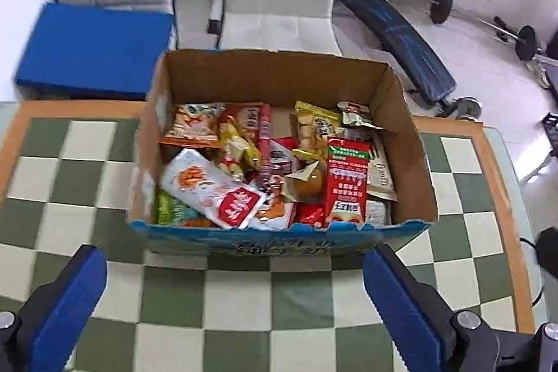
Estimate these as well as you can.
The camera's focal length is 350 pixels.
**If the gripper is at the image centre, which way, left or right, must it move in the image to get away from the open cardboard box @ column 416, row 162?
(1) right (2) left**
(2) left

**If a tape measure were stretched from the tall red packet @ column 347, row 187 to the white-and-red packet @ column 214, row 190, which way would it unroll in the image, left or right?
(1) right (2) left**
(2) left

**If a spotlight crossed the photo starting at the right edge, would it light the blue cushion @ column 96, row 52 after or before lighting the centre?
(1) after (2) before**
(1) after

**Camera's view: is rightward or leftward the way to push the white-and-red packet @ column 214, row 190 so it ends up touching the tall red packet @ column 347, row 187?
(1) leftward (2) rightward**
(2) rightward

